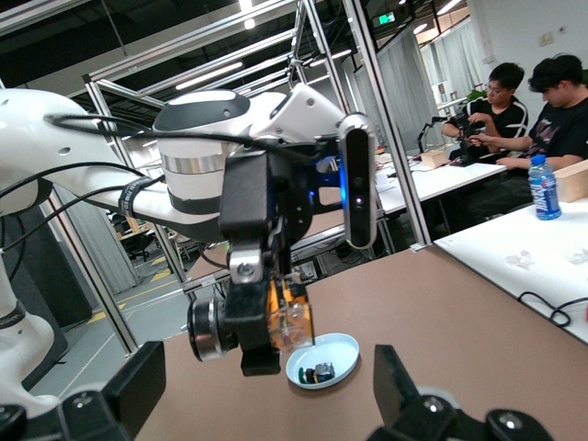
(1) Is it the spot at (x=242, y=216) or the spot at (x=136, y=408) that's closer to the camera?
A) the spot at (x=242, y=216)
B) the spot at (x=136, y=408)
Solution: B)
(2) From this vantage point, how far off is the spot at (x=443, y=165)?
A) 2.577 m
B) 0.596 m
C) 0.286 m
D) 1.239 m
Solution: A)
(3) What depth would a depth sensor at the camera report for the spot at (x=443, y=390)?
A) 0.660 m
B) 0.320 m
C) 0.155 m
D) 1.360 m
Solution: A)
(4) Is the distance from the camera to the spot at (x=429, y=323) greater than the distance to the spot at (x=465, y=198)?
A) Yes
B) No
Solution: B)
